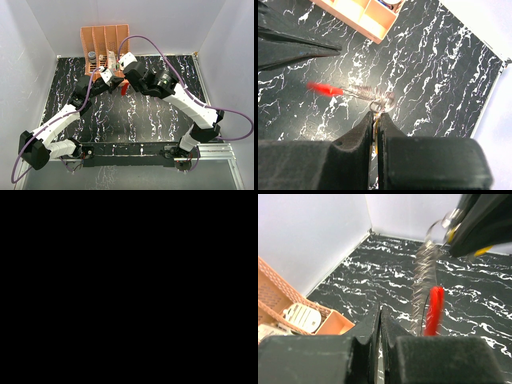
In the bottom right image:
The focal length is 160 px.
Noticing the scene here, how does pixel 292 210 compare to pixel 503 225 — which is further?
pixel 292 210

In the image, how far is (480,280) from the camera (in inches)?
20.52

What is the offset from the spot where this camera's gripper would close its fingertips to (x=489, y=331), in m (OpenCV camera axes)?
(0.289, 0.091, 0.260)

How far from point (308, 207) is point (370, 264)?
31.1cm

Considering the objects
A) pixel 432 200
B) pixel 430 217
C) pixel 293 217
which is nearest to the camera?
pixel 293 217

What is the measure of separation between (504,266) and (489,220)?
577mm

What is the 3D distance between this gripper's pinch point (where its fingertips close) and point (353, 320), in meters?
0.38

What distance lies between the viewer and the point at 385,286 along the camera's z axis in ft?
1.90

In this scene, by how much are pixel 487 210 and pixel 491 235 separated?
2.7 centimetres

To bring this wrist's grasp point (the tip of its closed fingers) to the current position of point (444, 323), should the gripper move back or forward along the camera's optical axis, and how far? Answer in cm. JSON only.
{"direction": "forward", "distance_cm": 29.7}

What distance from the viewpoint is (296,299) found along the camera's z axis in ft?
1.76

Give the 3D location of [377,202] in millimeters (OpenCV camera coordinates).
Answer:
(-22, -431, 754)

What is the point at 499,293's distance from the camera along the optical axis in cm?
47.7

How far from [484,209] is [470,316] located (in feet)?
1.41

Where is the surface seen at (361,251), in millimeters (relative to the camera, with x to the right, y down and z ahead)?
(-101, -188, 759)

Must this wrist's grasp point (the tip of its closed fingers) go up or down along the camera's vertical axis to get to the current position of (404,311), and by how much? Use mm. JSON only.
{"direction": "down", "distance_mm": 50}

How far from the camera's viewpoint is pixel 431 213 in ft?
2.15

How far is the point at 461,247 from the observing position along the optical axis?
117 mm

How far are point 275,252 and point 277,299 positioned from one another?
16.1 cm

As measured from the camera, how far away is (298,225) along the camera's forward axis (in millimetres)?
552

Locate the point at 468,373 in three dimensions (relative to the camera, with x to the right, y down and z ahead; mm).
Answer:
(16, 16, 29)

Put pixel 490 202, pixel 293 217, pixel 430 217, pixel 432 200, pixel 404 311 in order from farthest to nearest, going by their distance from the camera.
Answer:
1. pixel 430 217
2. pixel 432 200
3. pixel 293 217
4. pixel 404 311
5. pixel 490 202

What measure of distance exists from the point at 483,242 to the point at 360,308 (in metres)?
0.46

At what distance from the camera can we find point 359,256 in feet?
2.41

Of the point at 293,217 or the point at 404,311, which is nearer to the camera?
the point at 404,311

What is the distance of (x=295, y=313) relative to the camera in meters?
0.52

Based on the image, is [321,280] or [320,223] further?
[321,280]
